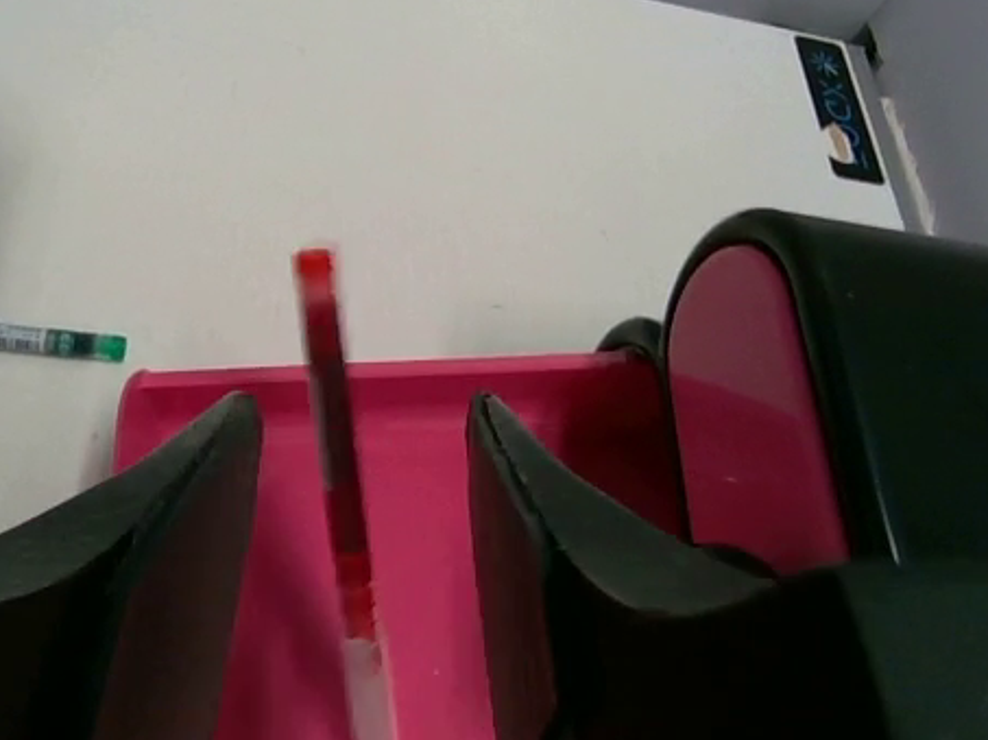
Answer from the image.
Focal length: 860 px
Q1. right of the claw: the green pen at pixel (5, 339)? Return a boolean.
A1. false

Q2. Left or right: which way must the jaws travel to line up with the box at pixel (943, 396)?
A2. right

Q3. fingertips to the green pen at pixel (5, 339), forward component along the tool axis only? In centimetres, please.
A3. 11.5 centimetres

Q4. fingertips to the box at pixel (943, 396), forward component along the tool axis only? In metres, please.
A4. 0.019 metres

